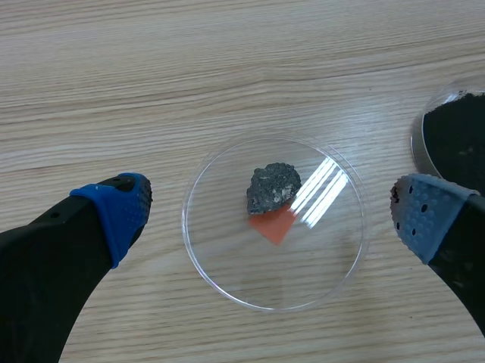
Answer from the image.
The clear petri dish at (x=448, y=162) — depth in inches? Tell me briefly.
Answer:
Looks like 6.4 inches.
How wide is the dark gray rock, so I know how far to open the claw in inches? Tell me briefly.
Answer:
Something like 1.2 inches.
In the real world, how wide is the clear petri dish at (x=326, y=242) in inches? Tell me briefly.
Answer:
Just about 3.8 inches.
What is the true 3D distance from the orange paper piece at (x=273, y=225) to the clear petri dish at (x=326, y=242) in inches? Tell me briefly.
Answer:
The distance is about 1.1 inches.
